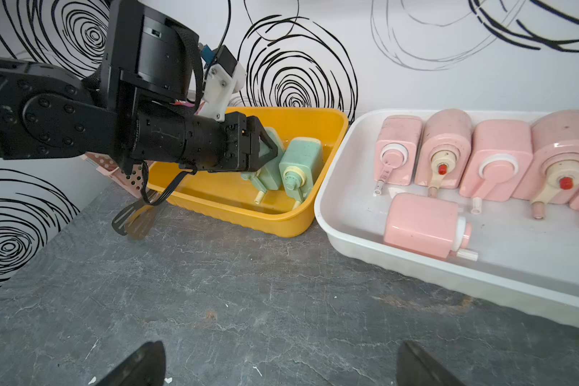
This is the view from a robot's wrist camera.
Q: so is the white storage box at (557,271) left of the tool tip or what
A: no
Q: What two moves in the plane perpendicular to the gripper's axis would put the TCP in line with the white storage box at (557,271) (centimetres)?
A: 29.9 cm right, 7.9 cm down
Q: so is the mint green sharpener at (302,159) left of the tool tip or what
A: no
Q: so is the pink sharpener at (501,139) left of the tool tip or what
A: no
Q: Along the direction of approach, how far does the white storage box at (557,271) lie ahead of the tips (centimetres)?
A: 14.8 cm
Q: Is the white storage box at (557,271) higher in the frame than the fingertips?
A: yes
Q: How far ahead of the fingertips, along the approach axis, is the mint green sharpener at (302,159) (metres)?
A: 0.294 m
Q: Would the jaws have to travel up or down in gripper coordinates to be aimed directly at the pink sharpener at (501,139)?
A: up
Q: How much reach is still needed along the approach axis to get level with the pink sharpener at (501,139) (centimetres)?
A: 23.4 cm
